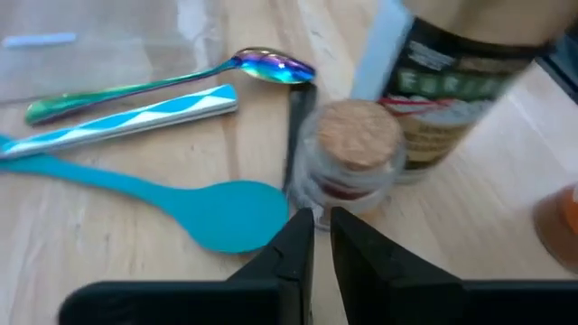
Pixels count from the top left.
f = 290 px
From the end effector fingertips to the blue-and-white striped handle it is 12.0 centimetres.
Straight-line range from the fingertips to the teal spoon @ (x=218, y=212): 5.1 centimetres.
The displacement from the fingertips to the taller seasoning jar in the end-effector frame is 4.5 centimetres to the right, 4.2 centimetres up and 0.4 centimetres forward.
The Euclidean distance from the gripper fingertips to the iridescent spoon @ (x=272, y=65) is 10.9 centimetres.
